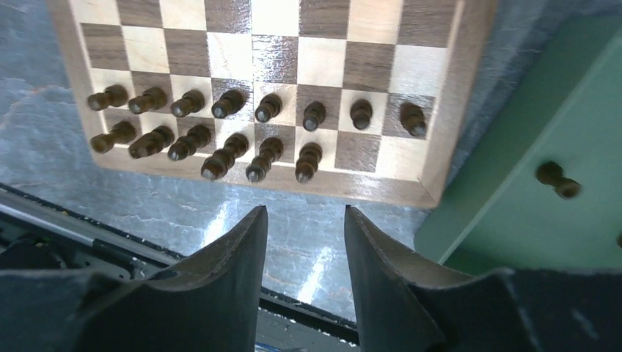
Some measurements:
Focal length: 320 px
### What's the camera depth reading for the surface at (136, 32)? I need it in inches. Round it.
8 in

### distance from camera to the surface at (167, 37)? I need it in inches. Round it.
8 in

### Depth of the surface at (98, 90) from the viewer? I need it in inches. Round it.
9 in

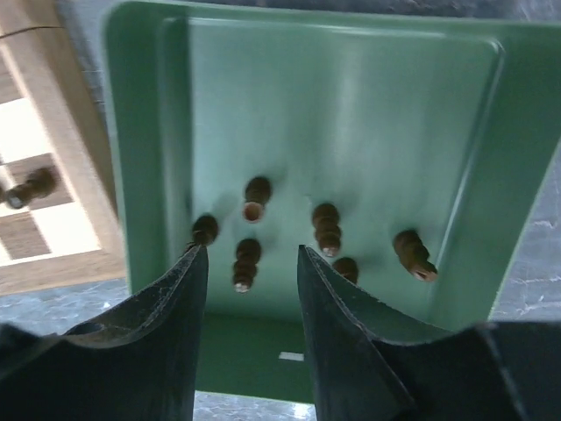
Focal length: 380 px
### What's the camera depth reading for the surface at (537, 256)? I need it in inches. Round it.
10 in

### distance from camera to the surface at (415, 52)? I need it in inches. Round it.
8 in

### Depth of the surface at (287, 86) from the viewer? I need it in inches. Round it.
8 in

